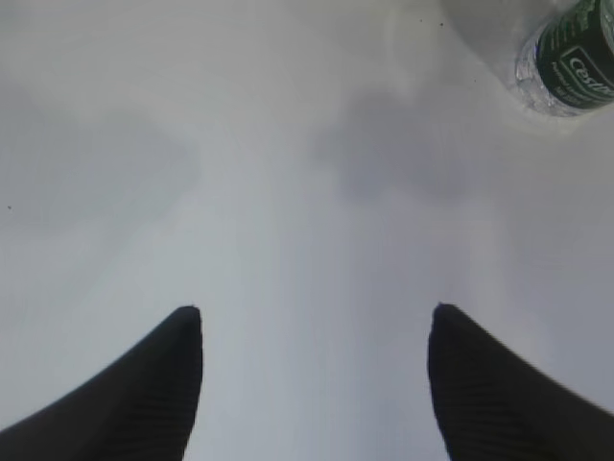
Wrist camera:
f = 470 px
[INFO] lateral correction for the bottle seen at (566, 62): Right 13.2 cm
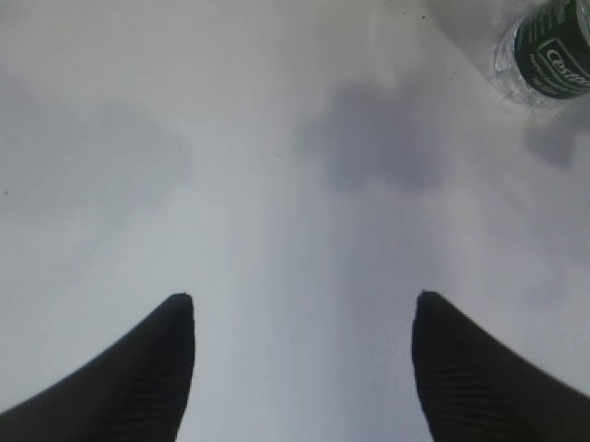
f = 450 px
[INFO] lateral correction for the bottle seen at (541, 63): Right 13.2 cm
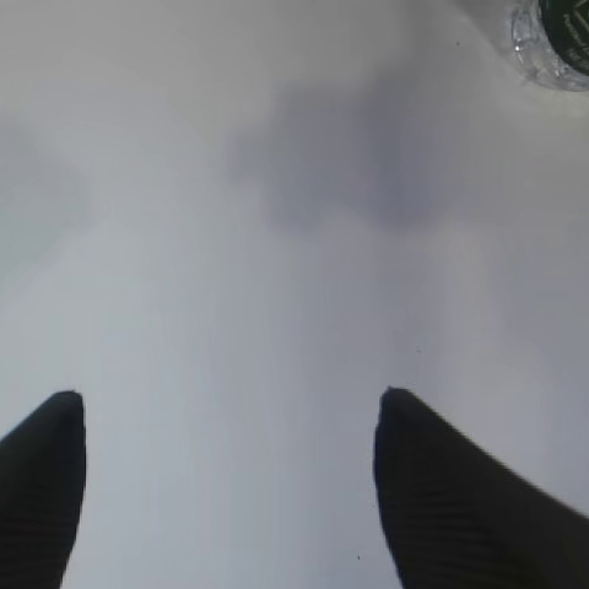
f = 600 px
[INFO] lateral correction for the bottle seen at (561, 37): Right 13.8 cm
